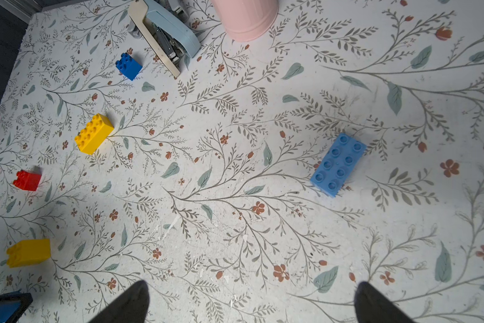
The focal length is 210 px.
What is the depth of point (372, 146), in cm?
24.7
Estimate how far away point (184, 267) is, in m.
0.286
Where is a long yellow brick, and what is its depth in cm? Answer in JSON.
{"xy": [93, 133], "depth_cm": 36.4}
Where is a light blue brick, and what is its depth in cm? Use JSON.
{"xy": [339, 165], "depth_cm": 23.5}
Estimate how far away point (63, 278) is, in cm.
34.4
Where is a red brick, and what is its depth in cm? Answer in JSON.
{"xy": [26, 180], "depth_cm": 39.3}
